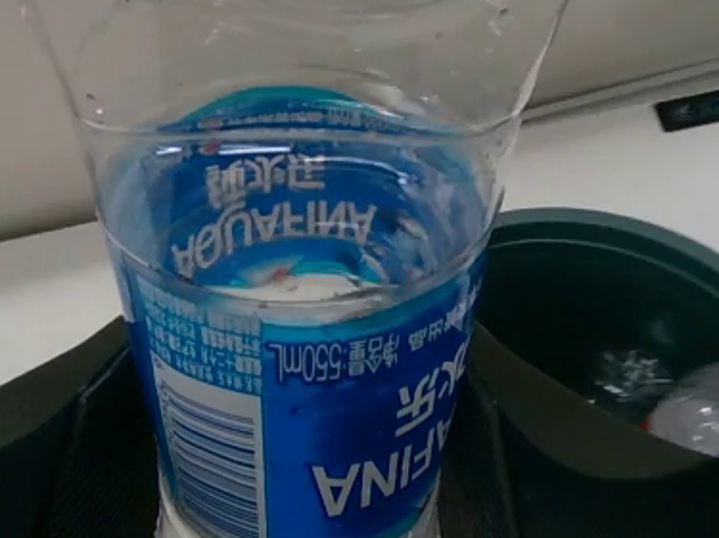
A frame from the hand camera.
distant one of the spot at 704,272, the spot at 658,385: The spot at 658,385
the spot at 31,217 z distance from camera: 77.6 cm
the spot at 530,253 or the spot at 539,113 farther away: The spot at 539,113
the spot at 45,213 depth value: 77.2 cm
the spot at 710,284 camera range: 37.7 cm
